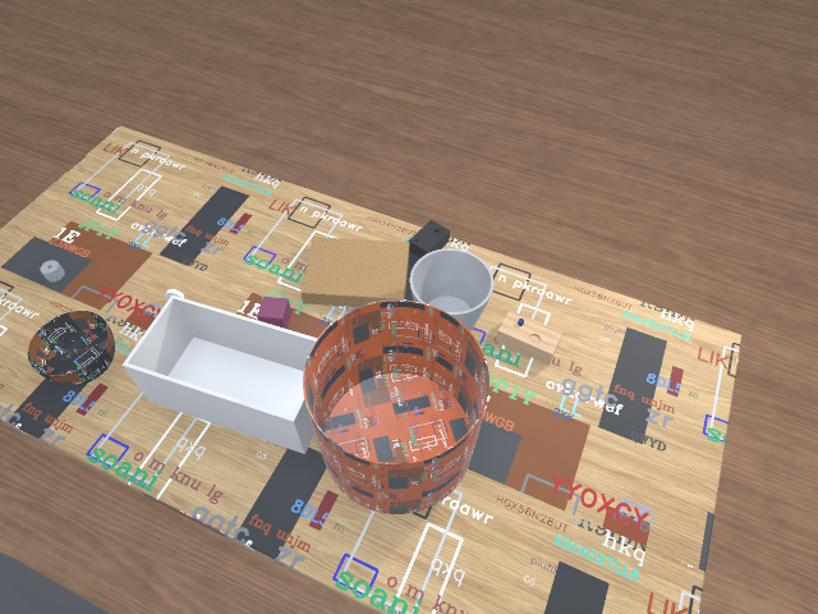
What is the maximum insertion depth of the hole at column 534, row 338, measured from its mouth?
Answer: 0.4 centimeters
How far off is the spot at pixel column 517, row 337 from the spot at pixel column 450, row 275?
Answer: 15.0 centimeters
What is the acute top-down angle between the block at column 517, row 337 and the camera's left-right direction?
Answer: 28 degrees
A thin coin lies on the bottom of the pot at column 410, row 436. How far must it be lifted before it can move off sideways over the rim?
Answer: 18.6 centimeters
